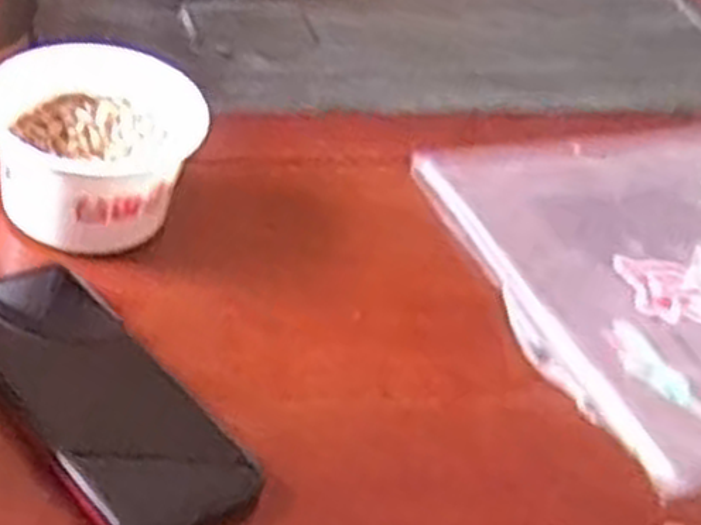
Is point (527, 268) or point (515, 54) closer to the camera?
point (527, 268)

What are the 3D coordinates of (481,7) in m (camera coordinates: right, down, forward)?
(0.095, -0.200, 0.914)

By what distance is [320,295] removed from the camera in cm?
60.1

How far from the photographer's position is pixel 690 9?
0.966 m

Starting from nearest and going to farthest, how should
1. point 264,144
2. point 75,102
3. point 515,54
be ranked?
point 75,102 < point 264,144 < point 515,54

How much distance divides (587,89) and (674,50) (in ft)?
0.350

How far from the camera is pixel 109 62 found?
616 millimetres

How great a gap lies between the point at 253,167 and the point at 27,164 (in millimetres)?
157

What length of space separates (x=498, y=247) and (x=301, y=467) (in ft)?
0.677

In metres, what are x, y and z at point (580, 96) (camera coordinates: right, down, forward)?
(0.149, -0.115, 0.821)

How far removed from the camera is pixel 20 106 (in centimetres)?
59.3

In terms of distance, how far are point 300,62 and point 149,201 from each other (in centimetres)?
25.6

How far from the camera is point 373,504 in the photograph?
503 mm

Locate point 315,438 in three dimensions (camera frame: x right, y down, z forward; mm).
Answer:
(-18, 80, 519)

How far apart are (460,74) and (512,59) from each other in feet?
0.168

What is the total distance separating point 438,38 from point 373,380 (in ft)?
1.230

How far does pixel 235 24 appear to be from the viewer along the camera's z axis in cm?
81.7

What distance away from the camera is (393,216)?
25.97 inches

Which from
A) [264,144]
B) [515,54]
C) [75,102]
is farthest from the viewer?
[515,54]

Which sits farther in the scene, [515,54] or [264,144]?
[515,54]

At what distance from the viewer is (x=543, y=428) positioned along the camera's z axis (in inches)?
22.03

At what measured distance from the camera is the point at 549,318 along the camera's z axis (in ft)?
2.030
